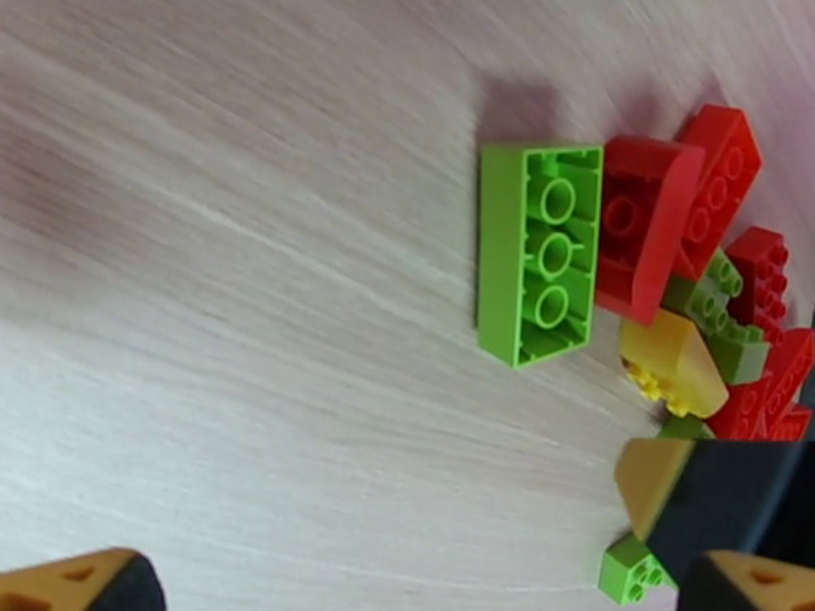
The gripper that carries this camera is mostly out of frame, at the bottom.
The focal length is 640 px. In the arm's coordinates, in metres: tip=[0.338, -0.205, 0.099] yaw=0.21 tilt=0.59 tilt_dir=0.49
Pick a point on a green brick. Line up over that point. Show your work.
Green brick: pixel (540, 253)
Spot straight below the gripper: (239, 376)
Error right in the picture ≈ 0.081 m
Error up in the picture ≈ 0.027 m
Picture right, in the arm's axes = (cos(yaw), sin(yaw)) = (cos(0.21), sin(0.21)) = (0.978, 0.208)
Picture up, in the arm's axes = (-sin(yaw), cos(yaw)) = (-0.208, 0.978)
Move = error right × picture right + error up × picture up = 0.081 × (0.978, 0.208) + 0.027 × (-0.208, 0.978) = (0.074, 0.043) m
New position = tip + move = (0.338, -0.205) + (0.074, 0.043) = (0.412, -0.162) m
Distance to move = √(0.074² + 0.043²) = 0.086 m
Lined up before the move (within 0.02 m)? 0.086 ≥ 0.02, so no
